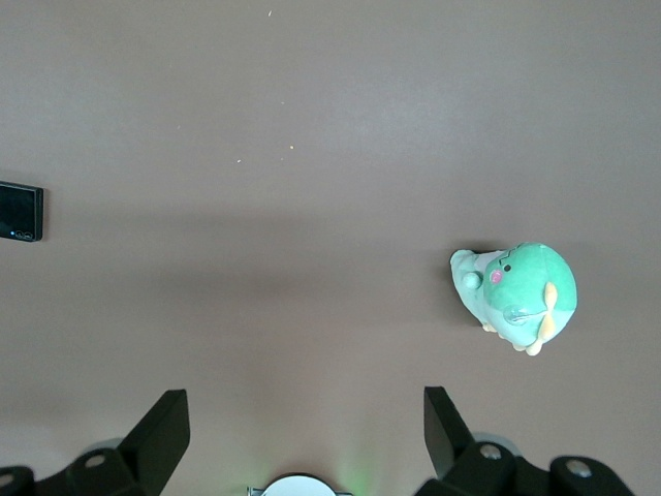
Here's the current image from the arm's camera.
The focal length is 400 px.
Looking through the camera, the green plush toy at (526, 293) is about 44.6 cm away.
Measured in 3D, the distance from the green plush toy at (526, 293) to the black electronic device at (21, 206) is 70.5 cm.
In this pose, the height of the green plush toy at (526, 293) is 18.4 cm.
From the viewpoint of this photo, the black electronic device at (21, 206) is 58.9 cm away.
